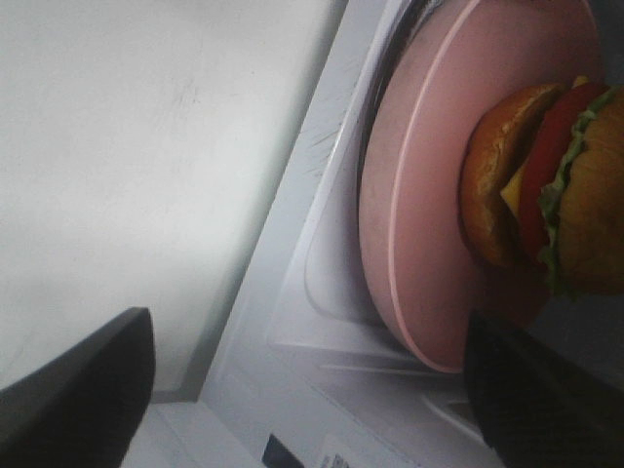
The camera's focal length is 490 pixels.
In image terms, the vertical direction the round shallow pink dish at <478, 51> must move to reach the burger is down.
The gripper lines up with the burger by moving to the right.
The sideways direction that takes the gripper away from the orange-brown bun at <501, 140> is left.
The round shallow pink dish at <478, 51> is out of line with the gripper, and to fix that it must be moved in the image to the left.
The orange-brown bun is the target; the vertical direction the round shallow pink dish at <478, 51> needs to travel in the image is down.
